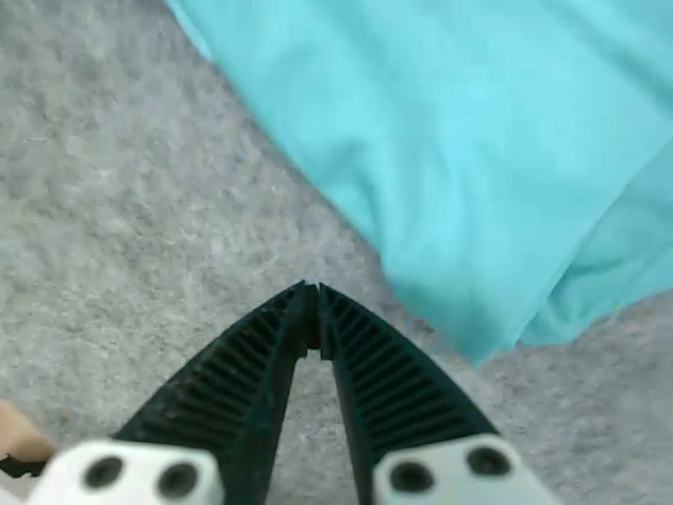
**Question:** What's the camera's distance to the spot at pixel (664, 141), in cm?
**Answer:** 12.7 cm.

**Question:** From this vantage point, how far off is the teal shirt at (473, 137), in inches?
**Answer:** 5.1 in.

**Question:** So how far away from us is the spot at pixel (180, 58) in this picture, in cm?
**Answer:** 12.7 cm.

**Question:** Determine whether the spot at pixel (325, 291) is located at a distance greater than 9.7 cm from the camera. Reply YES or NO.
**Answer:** YES.

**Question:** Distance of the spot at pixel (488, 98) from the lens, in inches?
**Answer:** 5.0 in.

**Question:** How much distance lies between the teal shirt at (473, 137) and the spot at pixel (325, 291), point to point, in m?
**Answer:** 0.058 m.

